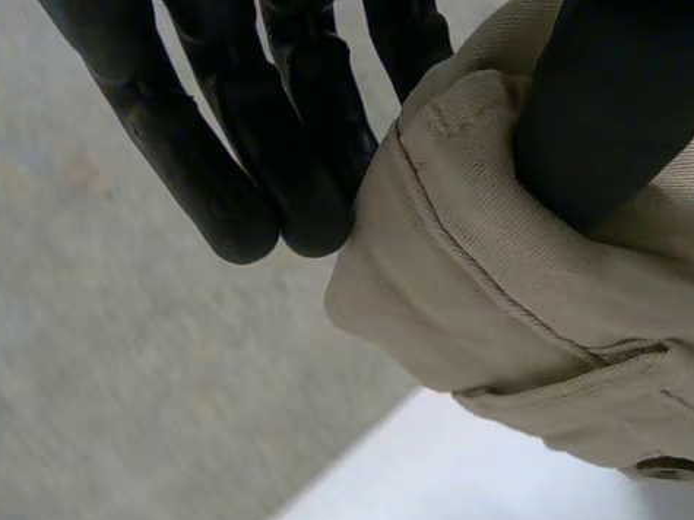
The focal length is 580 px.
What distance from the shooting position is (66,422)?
0.584 m

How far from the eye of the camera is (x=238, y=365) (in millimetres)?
618

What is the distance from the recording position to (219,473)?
62.1 centimetres

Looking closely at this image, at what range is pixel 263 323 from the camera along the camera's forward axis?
2.040 ft

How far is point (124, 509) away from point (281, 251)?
1.018 ft

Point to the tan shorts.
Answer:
[599,303]

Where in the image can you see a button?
(668,465)

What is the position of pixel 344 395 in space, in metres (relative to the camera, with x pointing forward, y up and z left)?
(0.647, -0.152, 0.003)

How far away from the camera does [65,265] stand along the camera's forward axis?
0.575m

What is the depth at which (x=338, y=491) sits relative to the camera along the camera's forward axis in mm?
576

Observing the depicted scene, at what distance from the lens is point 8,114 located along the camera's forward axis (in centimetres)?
55.6

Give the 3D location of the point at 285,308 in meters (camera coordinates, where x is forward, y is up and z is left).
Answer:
(0.626, -0.053, 0.066)

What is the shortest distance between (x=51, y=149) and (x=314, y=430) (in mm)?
393

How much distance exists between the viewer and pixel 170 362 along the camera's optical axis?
0.602 m

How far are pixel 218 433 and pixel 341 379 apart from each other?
0.468ft

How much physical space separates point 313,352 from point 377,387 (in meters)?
0.087
